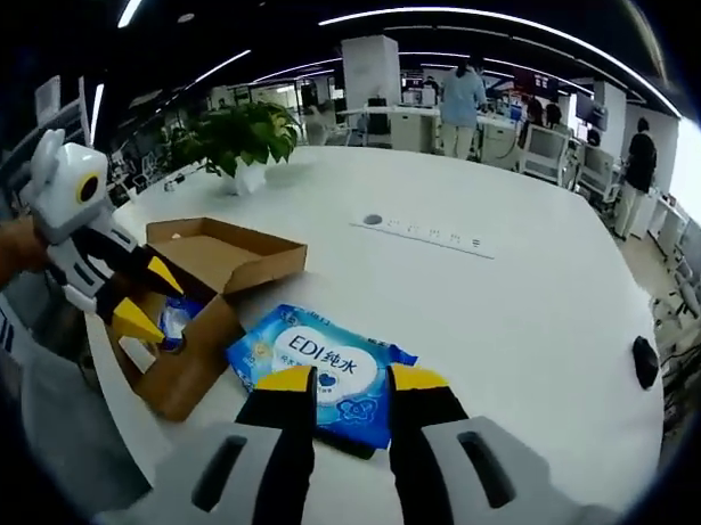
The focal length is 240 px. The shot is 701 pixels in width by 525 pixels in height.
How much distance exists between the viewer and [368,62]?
13.111 ft

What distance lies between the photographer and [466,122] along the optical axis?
1.977 m

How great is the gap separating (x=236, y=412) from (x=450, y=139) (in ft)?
9.227

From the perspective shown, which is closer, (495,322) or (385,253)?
(495,322)

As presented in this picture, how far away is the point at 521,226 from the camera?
44.0cm

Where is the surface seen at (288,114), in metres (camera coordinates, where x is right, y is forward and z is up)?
(-0.186, 0.611, 0.448)

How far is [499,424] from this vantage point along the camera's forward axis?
0.173 meters

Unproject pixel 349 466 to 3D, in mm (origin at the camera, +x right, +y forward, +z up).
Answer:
(-1, 166, -193)

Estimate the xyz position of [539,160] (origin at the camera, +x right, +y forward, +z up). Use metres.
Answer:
(1.778, 1.581, 0.962)

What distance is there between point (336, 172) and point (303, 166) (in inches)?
6.72

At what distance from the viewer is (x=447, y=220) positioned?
1.546 feet

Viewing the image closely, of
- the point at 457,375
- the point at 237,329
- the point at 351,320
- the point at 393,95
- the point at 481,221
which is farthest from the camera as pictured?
the point at 393,95

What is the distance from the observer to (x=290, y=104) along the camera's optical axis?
5.249 m

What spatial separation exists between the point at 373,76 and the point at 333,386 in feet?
19.365

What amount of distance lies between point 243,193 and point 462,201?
0.635m

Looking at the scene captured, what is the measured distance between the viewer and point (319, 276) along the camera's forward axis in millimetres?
372

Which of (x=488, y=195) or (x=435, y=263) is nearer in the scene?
(x=435, y=263)

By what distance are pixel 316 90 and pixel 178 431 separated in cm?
679.7

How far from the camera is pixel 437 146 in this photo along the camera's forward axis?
10.022 feet

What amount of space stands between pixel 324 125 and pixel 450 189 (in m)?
5.088

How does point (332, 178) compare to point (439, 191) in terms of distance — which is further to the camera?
point (332, 178)

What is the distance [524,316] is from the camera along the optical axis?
272 millimetres

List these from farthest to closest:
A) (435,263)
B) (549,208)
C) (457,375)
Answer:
(549,208) → (435,263) → (457,375)
